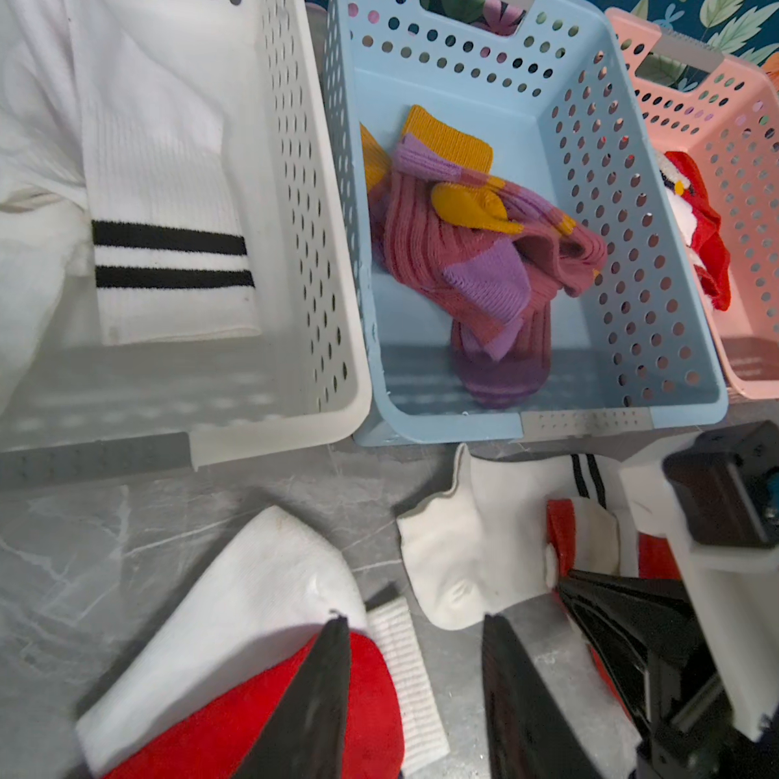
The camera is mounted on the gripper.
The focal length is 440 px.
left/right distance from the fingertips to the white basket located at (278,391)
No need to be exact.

left 0.08 m

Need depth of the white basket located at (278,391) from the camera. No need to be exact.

0.24 m

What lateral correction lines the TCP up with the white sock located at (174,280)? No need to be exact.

left 0.12 m

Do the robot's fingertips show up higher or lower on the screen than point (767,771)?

higher

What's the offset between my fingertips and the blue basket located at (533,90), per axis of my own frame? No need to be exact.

right 0.09 m, up 0.13 m, forward 0.37 m

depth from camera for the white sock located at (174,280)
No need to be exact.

0.22 m

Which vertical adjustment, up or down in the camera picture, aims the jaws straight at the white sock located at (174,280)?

up

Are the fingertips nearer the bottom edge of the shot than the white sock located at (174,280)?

yes

